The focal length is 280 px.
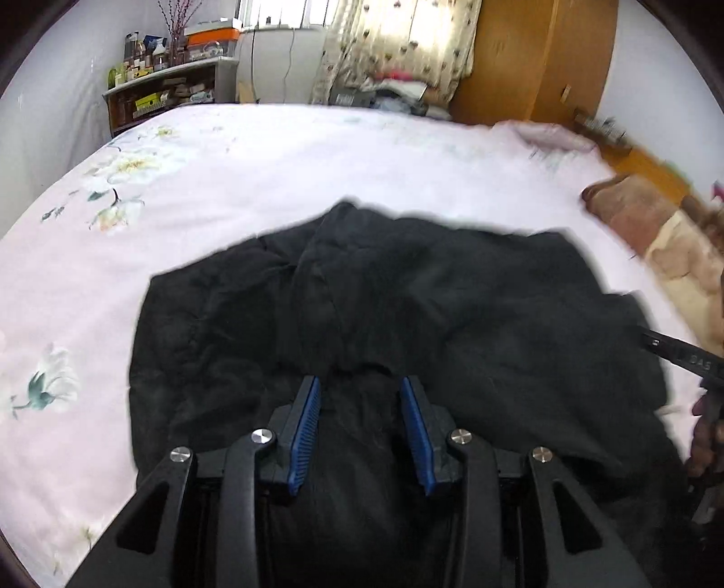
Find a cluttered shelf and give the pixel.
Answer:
(167, 86)

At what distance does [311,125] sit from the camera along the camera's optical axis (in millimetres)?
541

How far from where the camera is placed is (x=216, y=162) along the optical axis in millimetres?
335

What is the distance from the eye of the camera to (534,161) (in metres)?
0.781

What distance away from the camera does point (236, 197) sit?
0.909ft

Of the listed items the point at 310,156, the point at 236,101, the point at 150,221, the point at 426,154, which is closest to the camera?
the point at 150,221

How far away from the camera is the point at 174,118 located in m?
0.511

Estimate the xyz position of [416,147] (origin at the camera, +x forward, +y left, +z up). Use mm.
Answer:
(541, -132, 369)

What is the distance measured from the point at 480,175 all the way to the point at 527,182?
0.199 meters

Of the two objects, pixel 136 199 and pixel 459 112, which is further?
pixel 459 112

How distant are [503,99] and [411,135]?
1001 mm

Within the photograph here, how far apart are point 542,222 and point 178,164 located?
61.1 cm

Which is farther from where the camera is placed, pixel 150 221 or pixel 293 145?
pixel 293 145

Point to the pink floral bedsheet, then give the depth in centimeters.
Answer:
[226,172], 31.8 centimeters

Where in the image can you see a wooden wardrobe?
(534, 59)

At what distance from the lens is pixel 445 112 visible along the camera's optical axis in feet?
4.686

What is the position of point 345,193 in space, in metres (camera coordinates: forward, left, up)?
(0.321, 0.013, 0.145)

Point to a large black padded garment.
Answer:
(407,308)

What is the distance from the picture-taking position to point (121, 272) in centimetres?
18.1

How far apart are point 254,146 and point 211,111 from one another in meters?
0.467

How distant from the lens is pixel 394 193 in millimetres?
344
